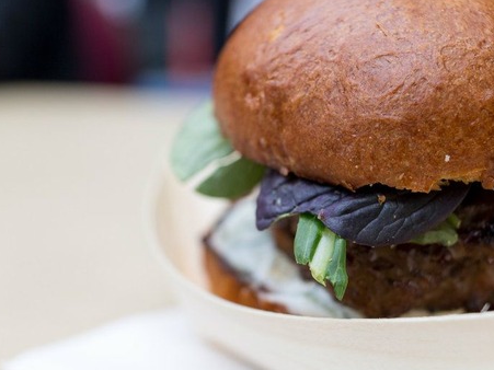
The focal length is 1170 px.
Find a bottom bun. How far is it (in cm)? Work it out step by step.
Location: (233, 284)
Endpoints: (203, 259), (289, 312)
Apparent size = √((289 - 203)² + (312 - 259)²) = 101 px
Physical size ≈ 2.7 cm
Distance from the camera = focal length × physical size / apparent size = 1170 × 2.7 / 101 = 31.3 cm
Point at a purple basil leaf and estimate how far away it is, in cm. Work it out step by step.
Location: (358, 207)
Endpoints: (257, 200), (448, 214)
Apparent size = √((448 - 257)² + (214 - 200)²) = 192 px
Physical size ≈ 4.4 cm
Distance from the camera = focal length × physical size / apparent size = 1170 × 4.4 / 192 = 26.8 cm
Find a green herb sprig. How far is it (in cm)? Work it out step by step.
Location: (209, 153)
Endpoints: (181, 126), (247, 193)
Apparent size = √((247 - 181)² + (193 - 126)²) = 94 px
Physical size ≈ 2.6 cm
Distance from the camera = focal length × physical size / apparent size = 1170 × 2.6 / 94 = 32.4 cm
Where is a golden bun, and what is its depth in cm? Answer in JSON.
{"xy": [414, 78], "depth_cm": 26.5}
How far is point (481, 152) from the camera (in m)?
0.265
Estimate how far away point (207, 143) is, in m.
0.320
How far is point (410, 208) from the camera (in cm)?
26.9
